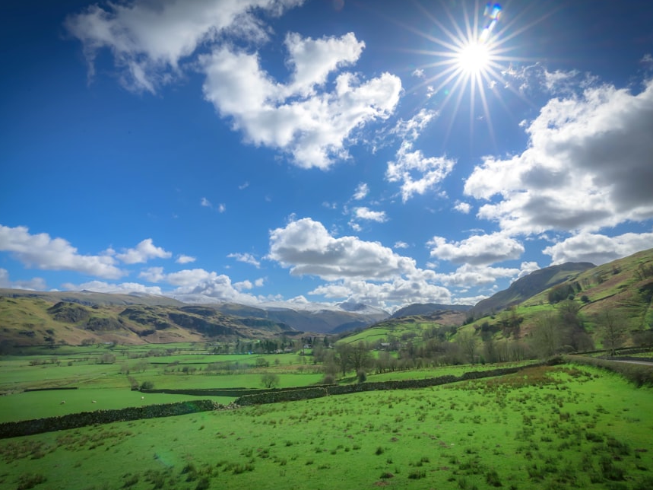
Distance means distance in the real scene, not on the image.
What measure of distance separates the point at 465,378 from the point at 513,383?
711 inches

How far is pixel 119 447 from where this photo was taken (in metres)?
26.7

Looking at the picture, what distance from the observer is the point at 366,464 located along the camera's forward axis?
54.0 ft

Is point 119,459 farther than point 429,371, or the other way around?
point 429,371

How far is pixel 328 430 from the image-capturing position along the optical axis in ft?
82.1

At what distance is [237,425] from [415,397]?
1948cm

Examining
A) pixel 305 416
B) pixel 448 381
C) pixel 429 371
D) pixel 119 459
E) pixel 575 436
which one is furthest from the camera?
pixel 429 371

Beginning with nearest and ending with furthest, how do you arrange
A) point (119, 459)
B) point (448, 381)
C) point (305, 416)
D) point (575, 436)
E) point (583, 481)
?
point (583, 481), point (575, 436), point (119, 459), point (305, 416), point (448, 381)

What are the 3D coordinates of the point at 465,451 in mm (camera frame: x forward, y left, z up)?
(16620, -7226, -10794)

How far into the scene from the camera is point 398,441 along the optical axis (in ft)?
65.0

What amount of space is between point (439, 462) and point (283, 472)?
7779mm

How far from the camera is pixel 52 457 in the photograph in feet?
86.8

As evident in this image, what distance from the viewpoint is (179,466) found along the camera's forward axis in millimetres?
19488

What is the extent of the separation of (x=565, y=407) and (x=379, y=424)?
1345 cm

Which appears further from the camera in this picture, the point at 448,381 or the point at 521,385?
the point at 448,381

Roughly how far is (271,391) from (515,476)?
2123 inches

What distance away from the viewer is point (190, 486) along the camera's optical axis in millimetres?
15879

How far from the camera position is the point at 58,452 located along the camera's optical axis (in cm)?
2808

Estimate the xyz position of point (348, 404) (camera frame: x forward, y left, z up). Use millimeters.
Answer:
(38326, -2661, -19258)

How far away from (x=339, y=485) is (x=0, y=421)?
54.0 meters

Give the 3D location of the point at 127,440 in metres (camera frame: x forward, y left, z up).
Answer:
(29.38, 18.25, -18.04)

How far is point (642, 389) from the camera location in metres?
24.3
